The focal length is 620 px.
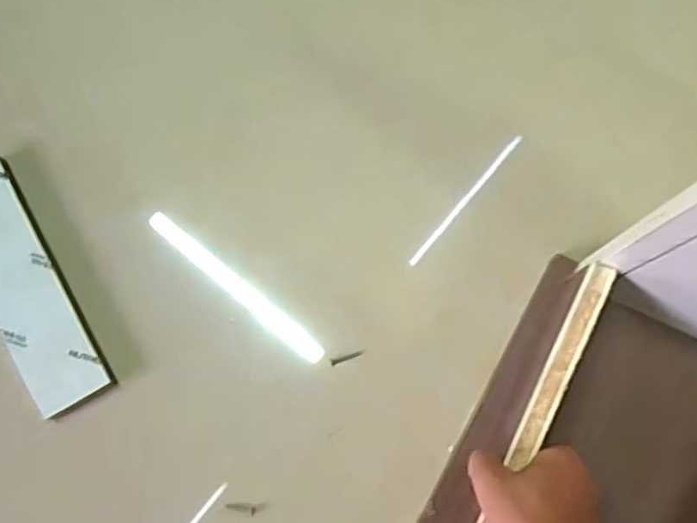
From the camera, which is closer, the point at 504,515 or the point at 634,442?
the point at 504,515

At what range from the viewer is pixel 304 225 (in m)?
0.601

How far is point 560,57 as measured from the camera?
0.636 m

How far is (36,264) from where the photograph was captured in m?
0.566

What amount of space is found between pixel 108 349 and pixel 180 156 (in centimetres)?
19.7

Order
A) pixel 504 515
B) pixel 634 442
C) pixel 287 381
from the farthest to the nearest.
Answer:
pixel 287 381
pixel 634 442
pixel 504 515

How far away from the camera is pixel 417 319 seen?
1.892 feet

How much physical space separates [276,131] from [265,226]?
0.098 metres

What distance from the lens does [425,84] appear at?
0.643 meters

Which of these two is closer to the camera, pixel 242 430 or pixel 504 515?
pixel 504 515

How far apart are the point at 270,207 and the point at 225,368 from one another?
0.162 metres

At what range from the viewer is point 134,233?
22.51 inches

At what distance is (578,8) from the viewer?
0.634 meters

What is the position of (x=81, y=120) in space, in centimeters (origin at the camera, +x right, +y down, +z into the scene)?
(-25.2, -12.9, 59.2)

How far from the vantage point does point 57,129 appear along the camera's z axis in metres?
0.584

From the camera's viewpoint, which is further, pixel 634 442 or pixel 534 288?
pixel 534 288

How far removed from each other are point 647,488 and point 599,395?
0.264 ft

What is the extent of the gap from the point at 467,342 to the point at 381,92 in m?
0.255

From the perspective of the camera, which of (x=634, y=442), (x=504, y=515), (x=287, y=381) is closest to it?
(x=504, y=515)

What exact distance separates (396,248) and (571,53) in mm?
240

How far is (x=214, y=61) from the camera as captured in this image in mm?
635

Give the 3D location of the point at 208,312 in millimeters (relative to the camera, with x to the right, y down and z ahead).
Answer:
(-131, 49, 565)

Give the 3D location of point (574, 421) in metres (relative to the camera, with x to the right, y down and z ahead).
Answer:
(0.181, 0.132, 0.509)
